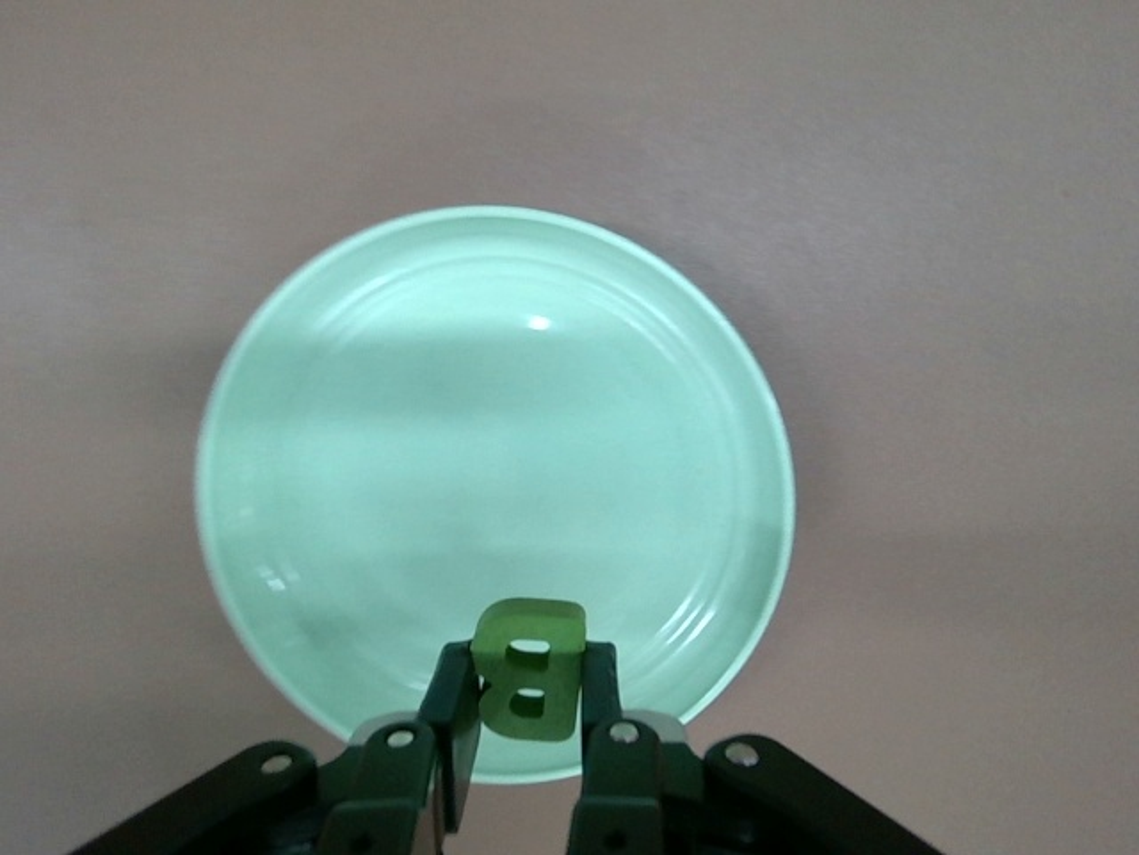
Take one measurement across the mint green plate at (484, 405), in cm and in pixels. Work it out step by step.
Actual size: about 19.3 cm
Edge pixels: (198, 482), (786, 452)
Apparent size = sqrt((786 - 198)^2 + (482 - 452)^2) = 589 px
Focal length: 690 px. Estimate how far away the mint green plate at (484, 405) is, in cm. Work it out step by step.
Distance = focal length * actual size / apparent size = 690 * 19.3 / 589 = 22.6 cm
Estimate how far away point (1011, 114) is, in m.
0.219
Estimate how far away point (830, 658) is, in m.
0.258
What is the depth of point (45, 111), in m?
0.233
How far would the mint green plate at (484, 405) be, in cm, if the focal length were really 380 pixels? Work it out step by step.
Distance = focal length * actual size / apparent size = 380 * 19.3 / 589 = 12.5 cm
